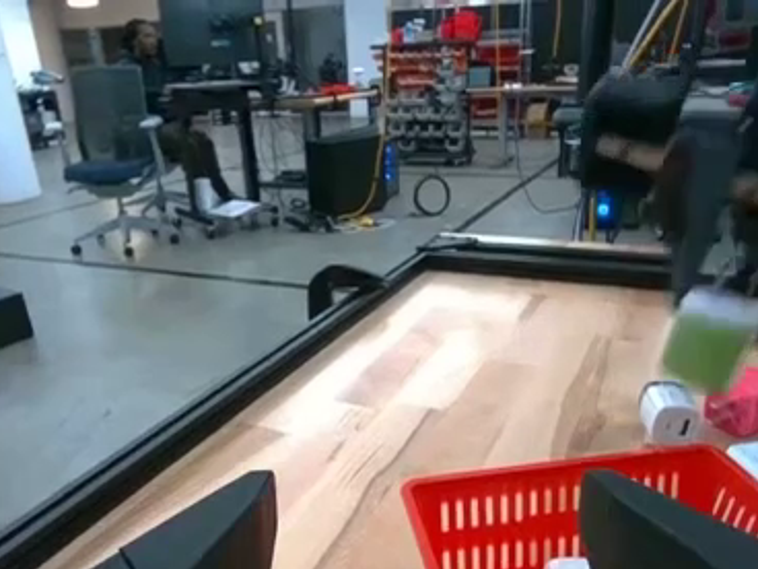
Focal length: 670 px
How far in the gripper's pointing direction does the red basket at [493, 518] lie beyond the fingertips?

Approx. 17.1 centimetres.

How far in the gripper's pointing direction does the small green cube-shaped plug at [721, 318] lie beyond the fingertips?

Approx. 15.7 centimetres.

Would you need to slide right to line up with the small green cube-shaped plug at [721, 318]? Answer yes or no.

Yes.

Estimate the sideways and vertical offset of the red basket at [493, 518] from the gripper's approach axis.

Right by 4.5 centimetres, down by 11.1 centimetres.

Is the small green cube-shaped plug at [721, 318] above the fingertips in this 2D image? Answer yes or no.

Yes.

